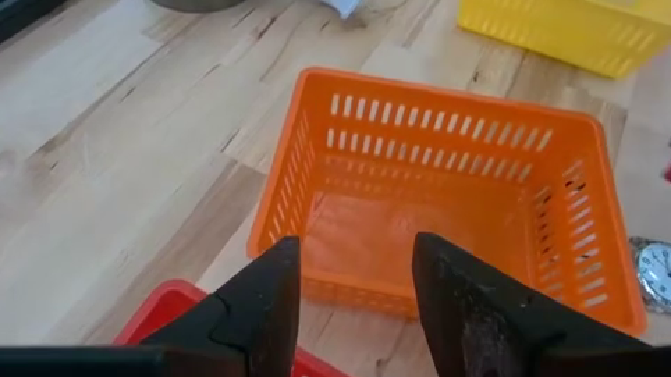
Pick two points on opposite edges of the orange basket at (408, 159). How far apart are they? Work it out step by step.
True size ≈ 15.1 cm
Edge pixels: (270, 175), (625, 238)
Apparent size = √((625 − 270)² + (238 − 175)²) = 361 px
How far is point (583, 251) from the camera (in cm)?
20.1
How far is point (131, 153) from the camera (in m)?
0.269
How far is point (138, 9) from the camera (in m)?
0.346
